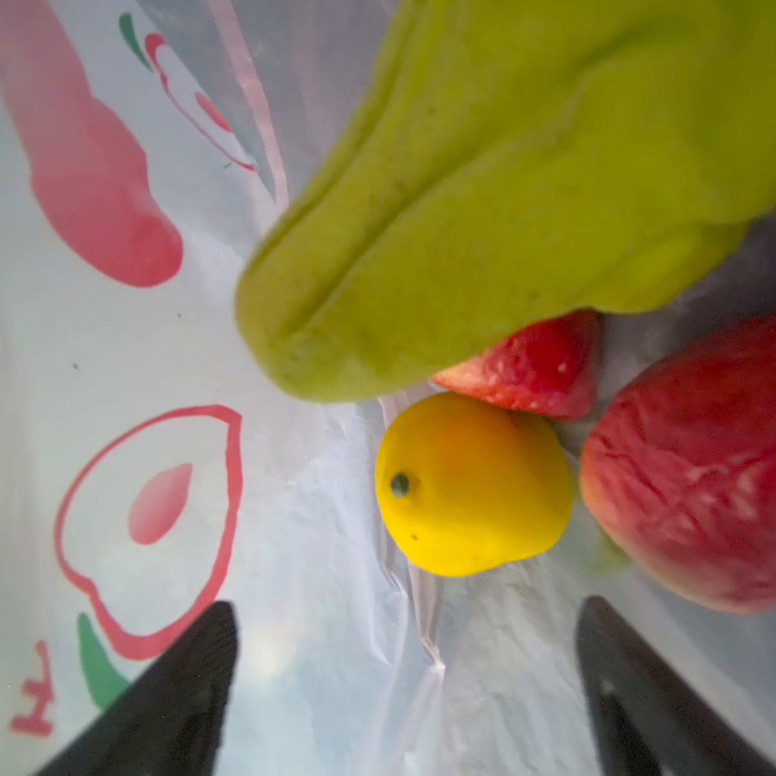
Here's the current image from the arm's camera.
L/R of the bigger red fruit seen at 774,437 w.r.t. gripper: right
